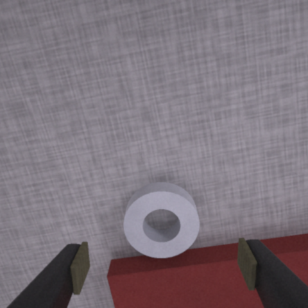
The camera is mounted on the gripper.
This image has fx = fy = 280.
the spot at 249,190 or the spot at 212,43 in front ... The spot at 212,43
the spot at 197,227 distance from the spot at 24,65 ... 188 mm
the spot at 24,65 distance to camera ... 216 mm
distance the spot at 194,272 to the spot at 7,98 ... 211 mm
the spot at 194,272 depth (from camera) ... 242 mm
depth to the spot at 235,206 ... 249 mm
